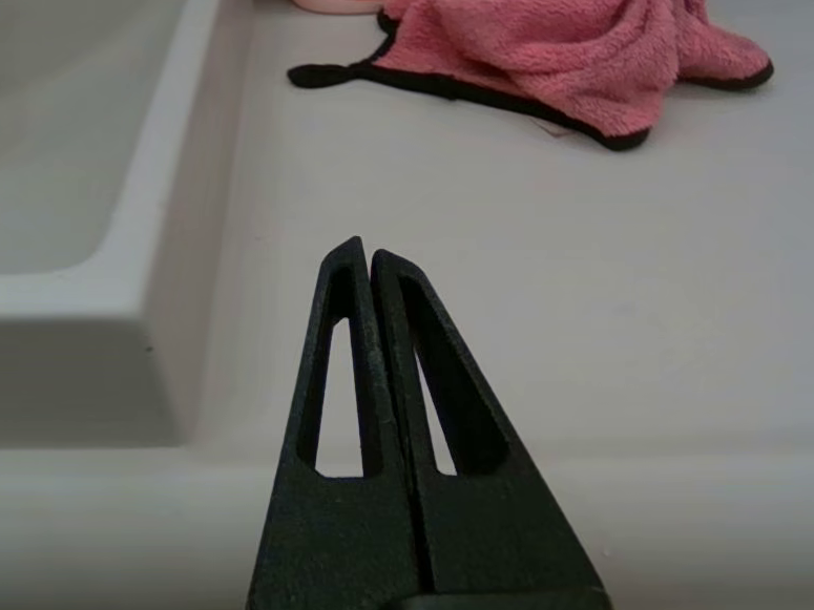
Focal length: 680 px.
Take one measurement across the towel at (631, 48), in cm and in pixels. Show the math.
Physical span ≈ 19.7 cm
Endpoints: (394, 1), (771, 76)
Span in pixels = √((771 - 394)² + (76 - 1)²) = 384 px
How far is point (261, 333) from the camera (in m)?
0.229
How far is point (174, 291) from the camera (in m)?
0.189
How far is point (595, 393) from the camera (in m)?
0.210
